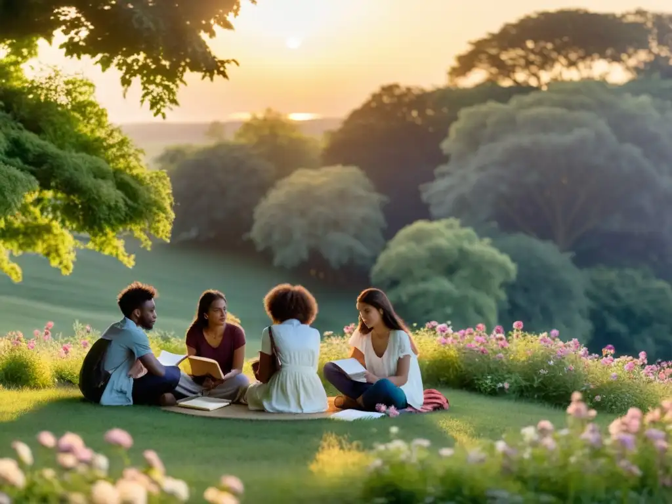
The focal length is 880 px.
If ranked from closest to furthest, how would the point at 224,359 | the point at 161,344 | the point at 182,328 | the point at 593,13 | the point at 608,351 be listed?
the point at 224,359
the point at 608,351
the point at 161,344
the point at 182,328
the point at 593,13

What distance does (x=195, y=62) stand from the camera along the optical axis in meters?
8.21

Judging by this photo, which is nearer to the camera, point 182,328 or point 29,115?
point 29,115

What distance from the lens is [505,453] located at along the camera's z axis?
166 inches

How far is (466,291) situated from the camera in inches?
1000

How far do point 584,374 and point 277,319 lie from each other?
3674 mm

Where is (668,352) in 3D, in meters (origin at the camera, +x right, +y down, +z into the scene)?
(10.65, 3.21, 28.19)

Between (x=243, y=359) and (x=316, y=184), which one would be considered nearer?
(x=243, y=359)

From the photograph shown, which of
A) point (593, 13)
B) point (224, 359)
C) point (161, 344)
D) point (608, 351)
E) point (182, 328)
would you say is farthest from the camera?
point (593, 13)

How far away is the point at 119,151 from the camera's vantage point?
359 inches

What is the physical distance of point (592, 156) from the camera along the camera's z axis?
28.6 m

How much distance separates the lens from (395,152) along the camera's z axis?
109 ft

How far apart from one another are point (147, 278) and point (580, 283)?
51.1 ft

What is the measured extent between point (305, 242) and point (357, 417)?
932 inches

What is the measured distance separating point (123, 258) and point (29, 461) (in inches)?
261

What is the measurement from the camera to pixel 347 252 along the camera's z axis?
30.0m

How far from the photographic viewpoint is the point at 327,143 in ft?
116

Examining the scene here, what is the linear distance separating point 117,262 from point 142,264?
180cm

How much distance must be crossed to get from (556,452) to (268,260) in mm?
31258

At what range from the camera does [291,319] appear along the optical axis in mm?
7148

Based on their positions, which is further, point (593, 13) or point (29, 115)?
point (593, 13)

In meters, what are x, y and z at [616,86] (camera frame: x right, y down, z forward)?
(9.99, -5.90, 31.34)

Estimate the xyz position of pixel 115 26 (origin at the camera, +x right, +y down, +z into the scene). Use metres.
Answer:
(-2.07, -2.12, 8.27)
